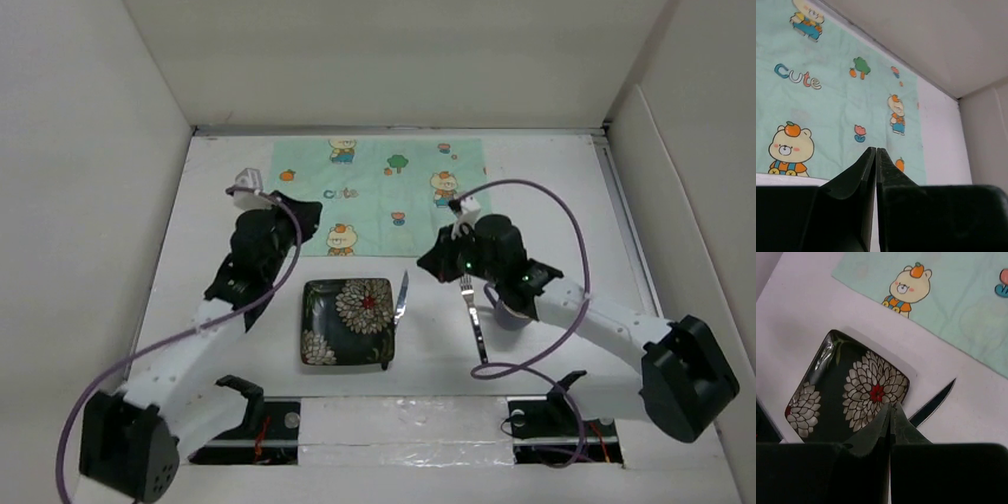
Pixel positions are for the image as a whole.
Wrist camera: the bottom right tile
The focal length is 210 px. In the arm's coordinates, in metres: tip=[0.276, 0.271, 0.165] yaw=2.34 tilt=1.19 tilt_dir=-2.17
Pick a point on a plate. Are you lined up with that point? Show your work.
Plate: at (847, 396)
Where the gripper would land if lowered straight down: (945, 419)
Gap right in the image ≈ -0.159 m
Gap up in the image ≈ 0.044 m
Image right, in the arm's axes = (cos(yaw), sin(yaw)) = (cos(2.34), sin(2.34)) = (-0.696, 0.718)
Image up, in the arm's axes = (-sin(yaw), cos(yaw)) = (-0.718, -0.696)
Move = gap right × image right + gap up × image up = -0.159 × (-0.696, 0.718) + 0.044 × (-0.718, -0.696) = (0.079, -0.145) m
New position = tip + move = (0.276, 0.271) + (0.079, -0.145) = (0.355, 0.126) m
Length of the move = √(0.079² + (-0.145)²) = 0.165 m
Lined up (within 0.02 m)? 0.165 ≥ 0.02, so no
